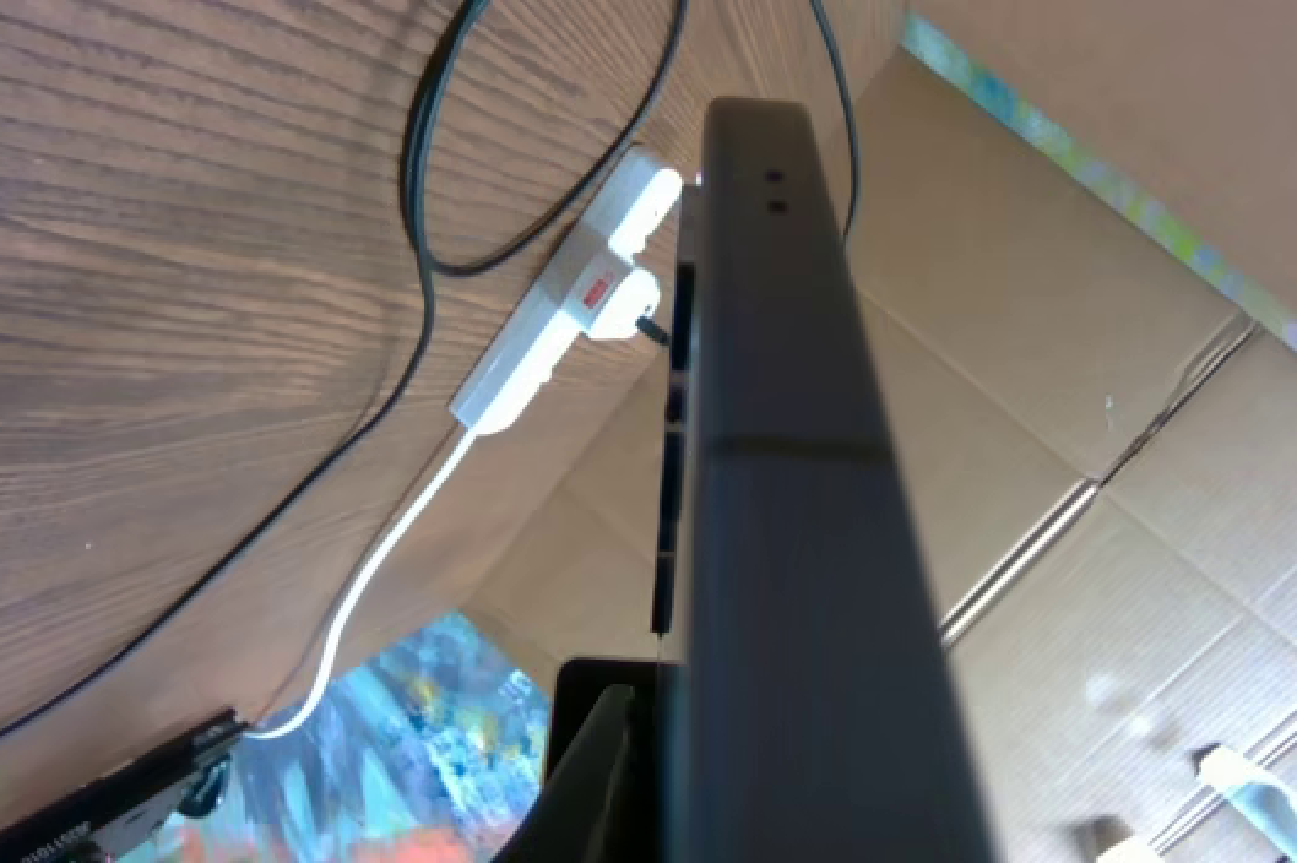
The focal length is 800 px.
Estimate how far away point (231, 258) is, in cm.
27.1
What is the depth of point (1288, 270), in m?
0.635
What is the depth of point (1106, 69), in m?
0.579
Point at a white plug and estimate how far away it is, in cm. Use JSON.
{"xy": [592, 292], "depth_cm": 46.6}
